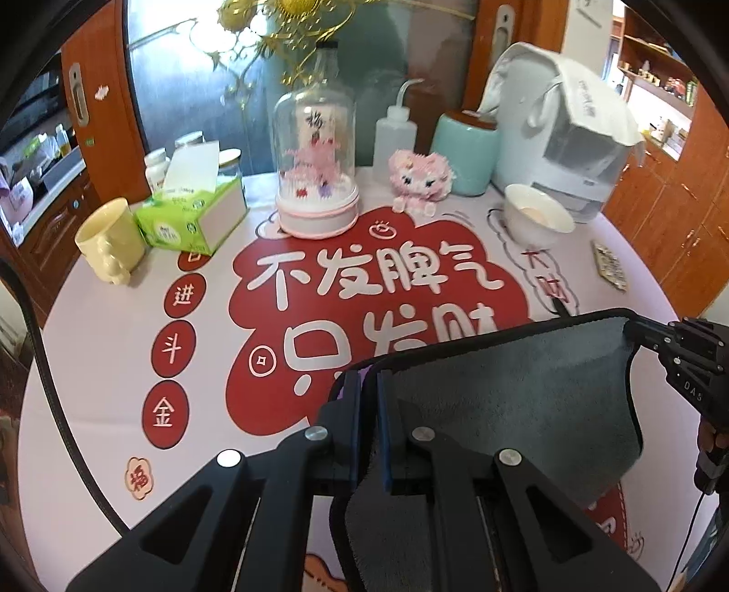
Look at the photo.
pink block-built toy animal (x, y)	(422, 180)
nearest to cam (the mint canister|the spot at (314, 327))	The spot at (314, 327)
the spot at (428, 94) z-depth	0.380 m
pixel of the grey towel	(524, 392)
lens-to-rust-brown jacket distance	Not in this picture
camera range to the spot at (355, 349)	0.244 m
